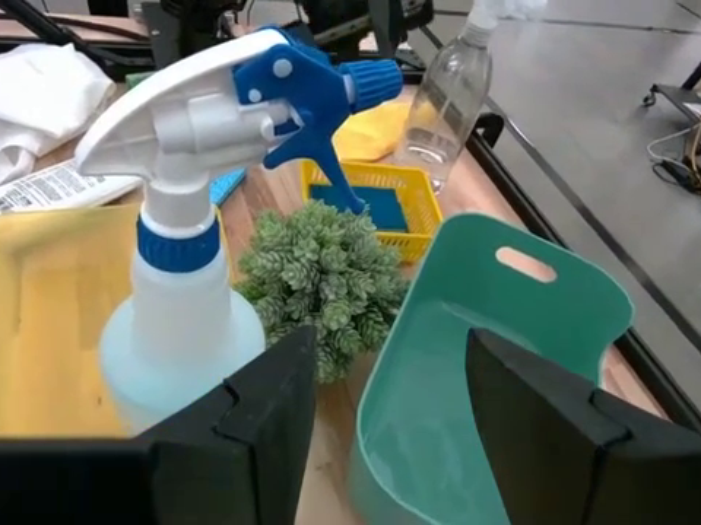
[request] what is distance of the spot at pixel 470,479 to the camera
Give it in centimeters.
[reply] about 40.4 centimeters
[request] Let me check the distance from the spot at pixel 98,133 to the spot at pixel 525,320. Give it in centimeters.
[reply] about 44.3 centimeters
[request] How far does the spot at pixel 405,416 lie from the point of view of this shot in centimeters?
[reply] about 42.9 centimeters
[request] Check whether the distance from the camera to the spot at pixel 482,187 is below 200 centimeters.
[reply] yes
[request] Depth reading at the spot at pixel 69,188 in centimeters?
[reply] about 46.7 centimeters
[request] Please report the distance between the lens and the spot at pixel 525,320. Give it in centimeters.
[reply] about 49.2 centimeters
[request] So how far away from us is the spot at pixel 596,355 in this picture in centimeters?
[reply] about 43.6 centimeters
[request] How far would I have to move to get from the spot at pixel 470,479 to the spot at pixel 482,187 in a straight line in centimeters?
[reply] about 40.5 centimeters
